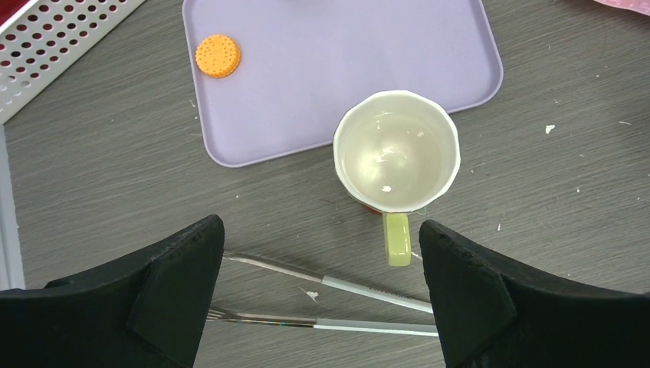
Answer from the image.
the yellow-green mug at pixel <397, 149>/the lavender tray at pixel <306, 77> closer to jaws:
yellow-green mug
